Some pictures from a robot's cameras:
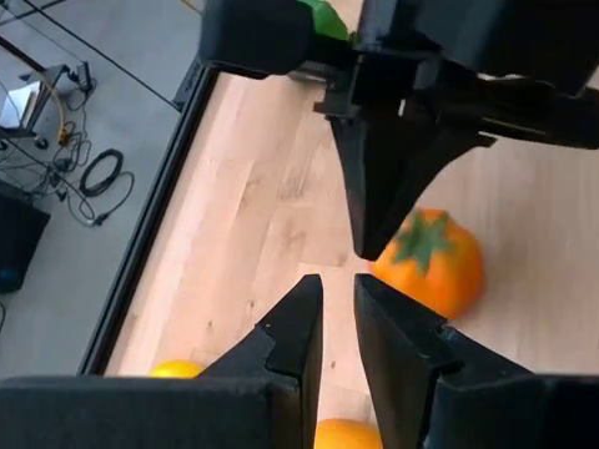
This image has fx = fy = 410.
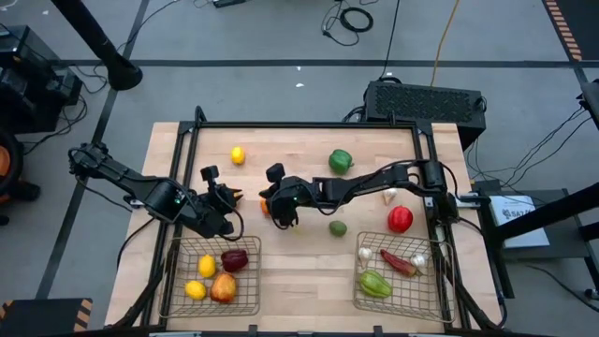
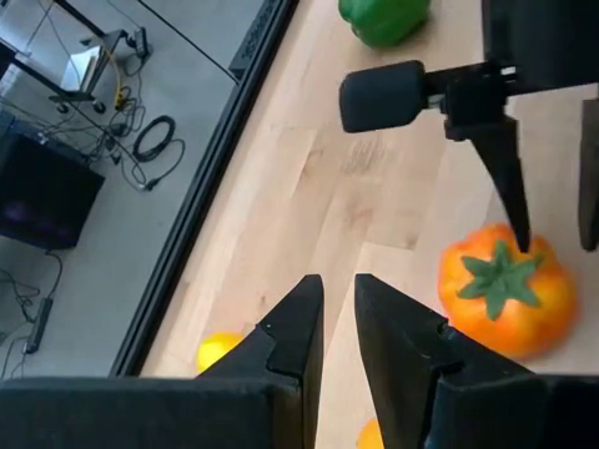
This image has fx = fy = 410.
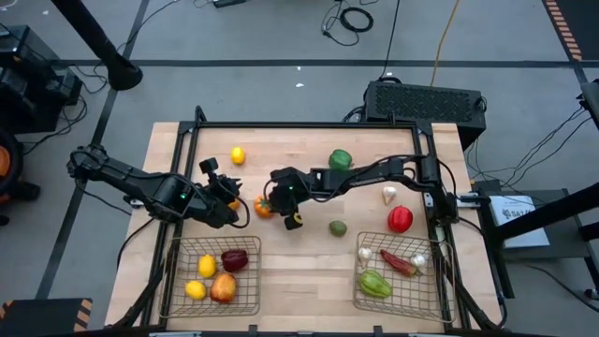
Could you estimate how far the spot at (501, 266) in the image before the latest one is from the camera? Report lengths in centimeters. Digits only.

23.8

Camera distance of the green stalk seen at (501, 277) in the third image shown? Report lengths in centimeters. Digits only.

23.7

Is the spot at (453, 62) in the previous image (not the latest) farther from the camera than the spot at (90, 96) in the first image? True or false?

False.

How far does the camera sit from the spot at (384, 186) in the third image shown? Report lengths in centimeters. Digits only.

36.9

